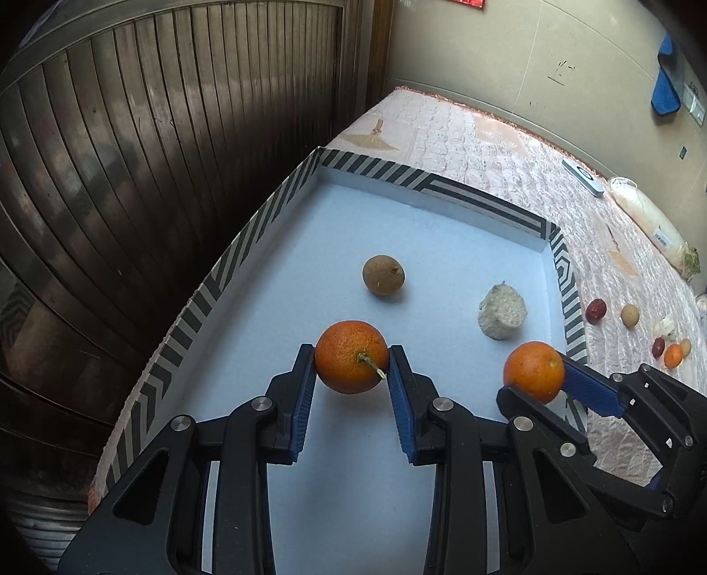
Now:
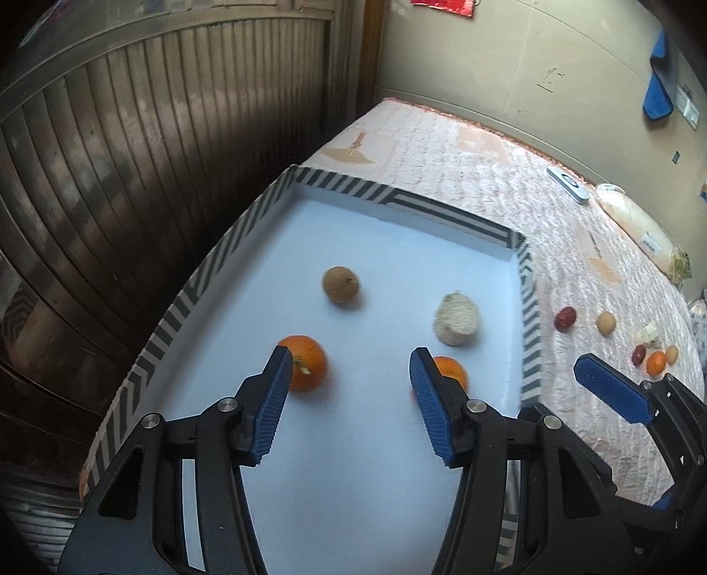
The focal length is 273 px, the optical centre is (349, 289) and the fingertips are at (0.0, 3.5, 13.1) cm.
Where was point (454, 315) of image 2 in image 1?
[502, 307]
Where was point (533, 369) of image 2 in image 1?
[579, 362]
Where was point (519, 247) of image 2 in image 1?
[553, 237]
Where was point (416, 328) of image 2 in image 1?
[462, 321]
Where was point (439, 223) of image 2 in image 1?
[475, 211]
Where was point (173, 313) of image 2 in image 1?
[192, 310]
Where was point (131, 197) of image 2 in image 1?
[137, 184]
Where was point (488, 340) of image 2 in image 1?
[532, 333]
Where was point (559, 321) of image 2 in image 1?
[591, 313]
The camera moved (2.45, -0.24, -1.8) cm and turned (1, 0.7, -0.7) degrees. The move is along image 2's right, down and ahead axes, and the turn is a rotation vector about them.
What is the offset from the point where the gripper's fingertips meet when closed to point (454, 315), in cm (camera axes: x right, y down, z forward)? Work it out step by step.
Match in image 1: (502, 307)
Lens distortion: too large to triangulate
Depth by eye ≈ 16.9 cm
Right of the camera ≈ 6.9 cm
Down from the camera ≈ 1.7 cm
From the fingertips = (right, down, depth) - fingertips = (6.9, 1.7, 16.9) - (0.0, 3.5, 13.1) = (6.9, -1.8, 3.8) cm
Between the fingers? no
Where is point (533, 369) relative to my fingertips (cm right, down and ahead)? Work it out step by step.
Match in image 1: (579, 362)
Lens distortion: too large to triangulate
Depth by eye ≈ 13.7 cm
Right of the camera ≈ 11.5 cm
Down from the camera ≈ 5.0 cm
From the fingertips = (right, down, depth) - fingertips = (11.5, 5.0, 13.7) - (0.0, 3.5, 13.1) = (11.5, 1.5, 0.6) cm
Between the fingers? no
